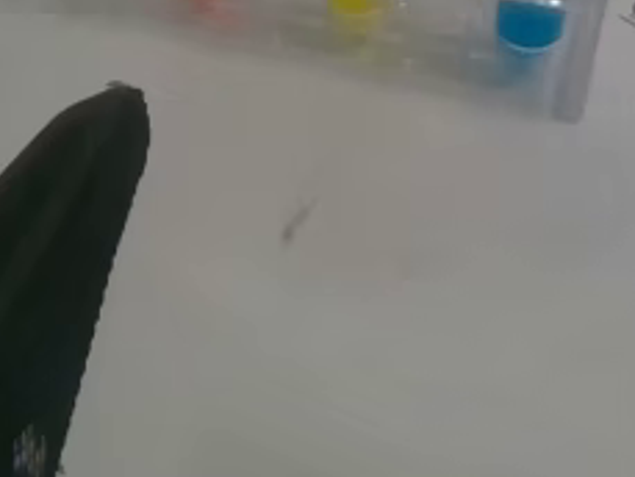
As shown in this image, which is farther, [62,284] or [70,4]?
[70,4]

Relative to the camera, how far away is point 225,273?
35.4 centimetres

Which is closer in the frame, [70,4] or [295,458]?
[295,458]

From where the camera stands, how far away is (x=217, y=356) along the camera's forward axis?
0.339 m

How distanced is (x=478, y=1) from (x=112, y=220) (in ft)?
0.944

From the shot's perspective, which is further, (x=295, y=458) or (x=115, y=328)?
(x=115, y=328)

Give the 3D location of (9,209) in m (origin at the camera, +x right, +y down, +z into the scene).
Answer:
(-0.032, -0.003, 0.098)

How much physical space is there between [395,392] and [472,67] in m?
0.146

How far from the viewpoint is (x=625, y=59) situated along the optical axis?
1.239ft

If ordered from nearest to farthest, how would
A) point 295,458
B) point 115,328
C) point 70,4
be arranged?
point 295,458, point 115,328, point 70,4

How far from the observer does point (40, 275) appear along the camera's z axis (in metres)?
0.093

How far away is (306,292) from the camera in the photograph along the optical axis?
346 millimetres

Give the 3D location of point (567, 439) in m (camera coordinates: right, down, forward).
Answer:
(0.087, 0.069, 0.310)

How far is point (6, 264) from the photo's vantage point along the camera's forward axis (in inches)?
3.60

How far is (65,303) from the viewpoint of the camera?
0.098m

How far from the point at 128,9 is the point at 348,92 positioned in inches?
4.53

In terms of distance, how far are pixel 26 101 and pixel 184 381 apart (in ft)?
0.500

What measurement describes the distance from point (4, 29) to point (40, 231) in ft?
1.189

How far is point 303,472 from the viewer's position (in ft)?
1.039

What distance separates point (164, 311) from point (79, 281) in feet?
0.825

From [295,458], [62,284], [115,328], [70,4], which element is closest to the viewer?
[62,284]

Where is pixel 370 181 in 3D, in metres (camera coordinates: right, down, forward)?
(0.022, -0.023, 0.364)

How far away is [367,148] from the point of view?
0.372 metres
